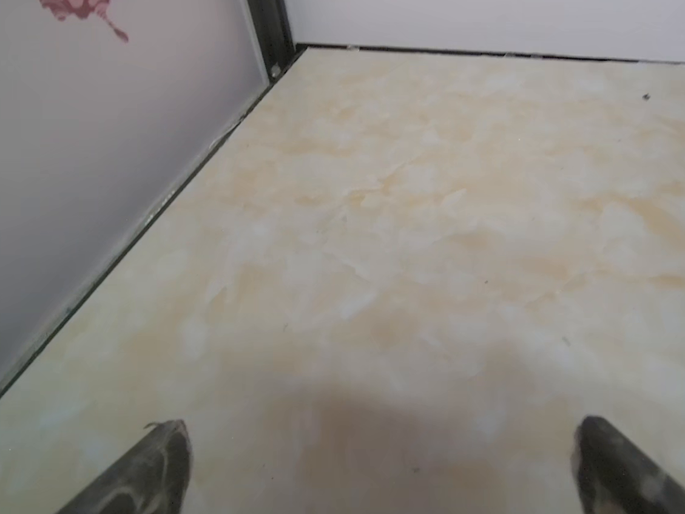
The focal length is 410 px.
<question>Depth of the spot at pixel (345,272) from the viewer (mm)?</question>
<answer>237</answer>
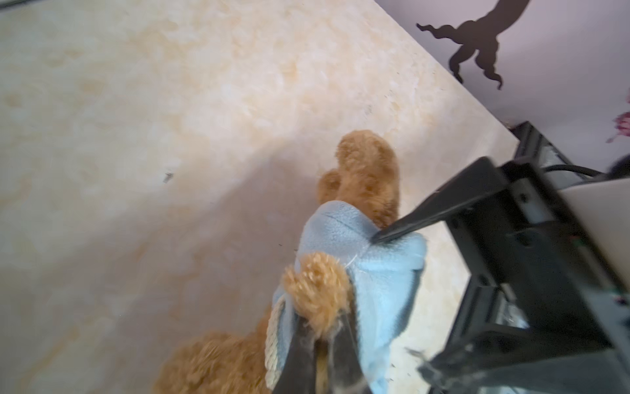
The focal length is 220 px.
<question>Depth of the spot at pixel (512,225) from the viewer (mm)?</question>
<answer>143</answer>
